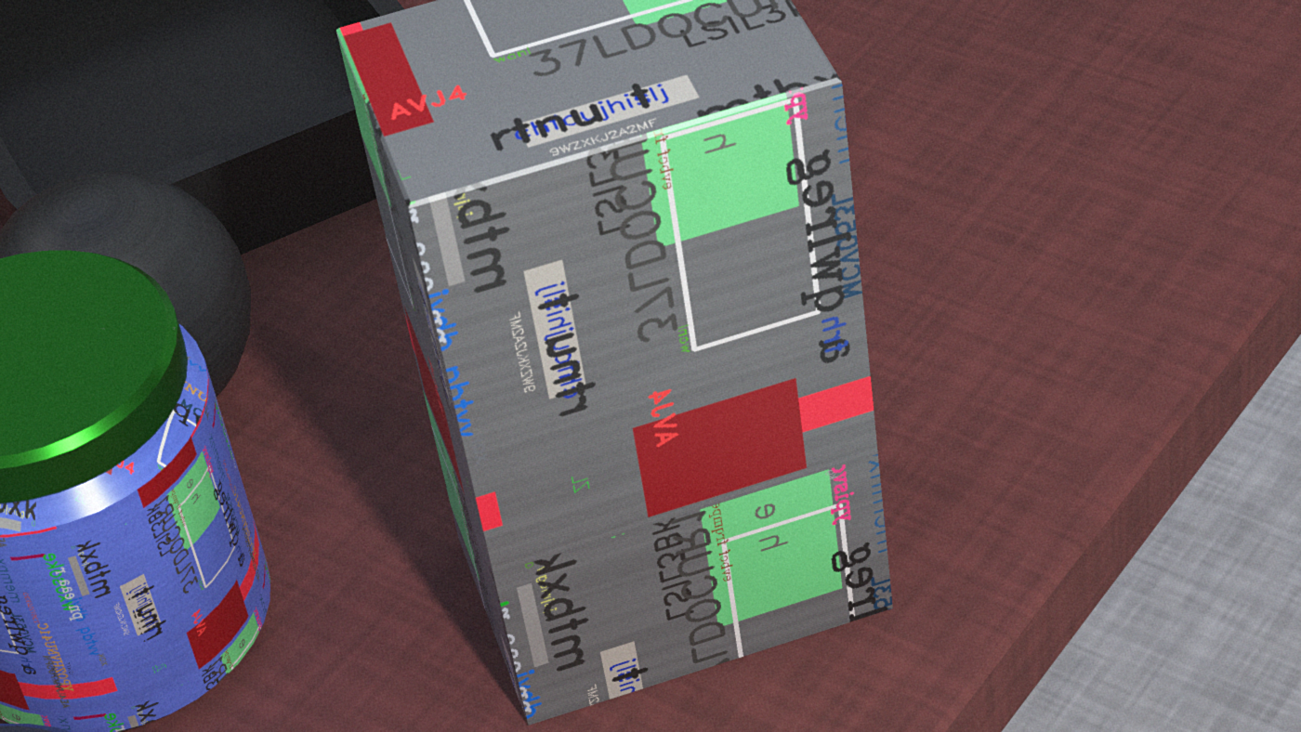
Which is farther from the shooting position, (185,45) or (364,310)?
(185,45)

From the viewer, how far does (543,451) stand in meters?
0.67

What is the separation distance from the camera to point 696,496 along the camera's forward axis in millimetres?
689

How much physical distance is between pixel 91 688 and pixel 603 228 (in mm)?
190

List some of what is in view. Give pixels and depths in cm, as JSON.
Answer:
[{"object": "box", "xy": [632, 325], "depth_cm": 64.9}]

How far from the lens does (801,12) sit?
925 mm

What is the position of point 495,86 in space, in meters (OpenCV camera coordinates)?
(-0.034, -0.061, 0.635)

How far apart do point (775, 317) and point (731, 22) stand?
0.222ft

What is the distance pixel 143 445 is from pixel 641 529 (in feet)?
0.39

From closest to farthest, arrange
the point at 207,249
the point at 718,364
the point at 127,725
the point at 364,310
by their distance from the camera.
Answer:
the point at 718,364 → the point at 127,725 → the point at 207,249 → the point at 364,310

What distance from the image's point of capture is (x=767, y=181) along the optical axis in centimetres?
63.4

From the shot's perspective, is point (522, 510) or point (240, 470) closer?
point (522, 510)

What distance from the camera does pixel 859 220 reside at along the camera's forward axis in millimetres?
848

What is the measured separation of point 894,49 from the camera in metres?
0.91

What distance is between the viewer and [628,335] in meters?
0.65

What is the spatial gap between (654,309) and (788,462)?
0.06m

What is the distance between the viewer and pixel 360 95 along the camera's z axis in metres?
0.65

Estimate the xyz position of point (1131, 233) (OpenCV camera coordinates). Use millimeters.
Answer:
(136, -38, 830)
